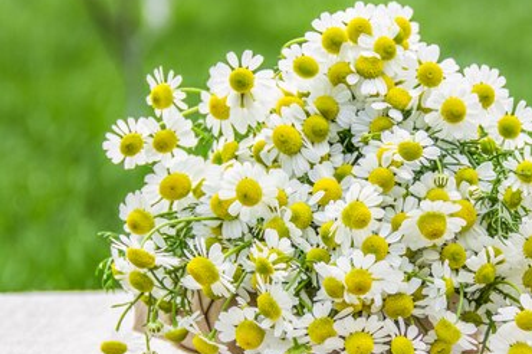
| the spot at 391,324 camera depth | 647 mm |
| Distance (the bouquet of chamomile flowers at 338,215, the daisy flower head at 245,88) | 63 mm |
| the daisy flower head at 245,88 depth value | 678 mm |
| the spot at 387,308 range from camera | 649 mm |
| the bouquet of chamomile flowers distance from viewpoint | 644 mm |
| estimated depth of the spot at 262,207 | 656 mm |
